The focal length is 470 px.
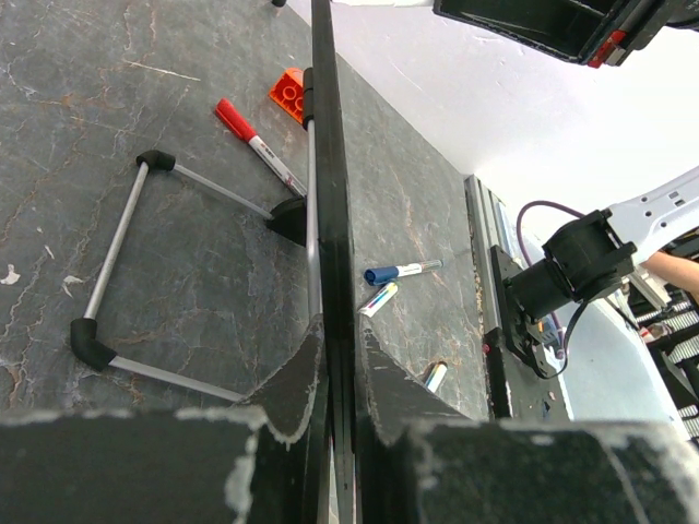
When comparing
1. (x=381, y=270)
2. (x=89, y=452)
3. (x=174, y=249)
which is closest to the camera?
(x=89, y=452)

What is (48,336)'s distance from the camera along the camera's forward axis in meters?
0.207

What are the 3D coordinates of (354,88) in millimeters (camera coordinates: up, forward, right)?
(244, 668, 7)

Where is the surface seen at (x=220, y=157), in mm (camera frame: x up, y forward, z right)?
(80, 363, -99)

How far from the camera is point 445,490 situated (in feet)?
0.102

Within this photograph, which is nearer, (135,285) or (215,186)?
(135,285)

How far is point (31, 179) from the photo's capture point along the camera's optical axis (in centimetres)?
24.3

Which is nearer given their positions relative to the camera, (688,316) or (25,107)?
(25,107)

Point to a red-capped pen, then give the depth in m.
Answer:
[251,137], 0.396 m

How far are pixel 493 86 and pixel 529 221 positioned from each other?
27.1 cm

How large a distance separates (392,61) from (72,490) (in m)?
0.770

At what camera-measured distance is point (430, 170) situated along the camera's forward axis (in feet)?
2.292

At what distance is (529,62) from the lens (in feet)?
2.325

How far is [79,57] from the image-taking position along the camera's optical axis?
319 millimetres

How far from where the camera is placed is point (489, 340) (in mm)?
504

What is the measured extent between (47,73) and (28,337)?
0.594 ft

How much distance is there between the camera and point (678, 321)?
10.633 ft

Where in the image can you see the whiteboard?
(328, 164)

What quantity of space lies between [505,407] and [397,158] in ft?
1.120
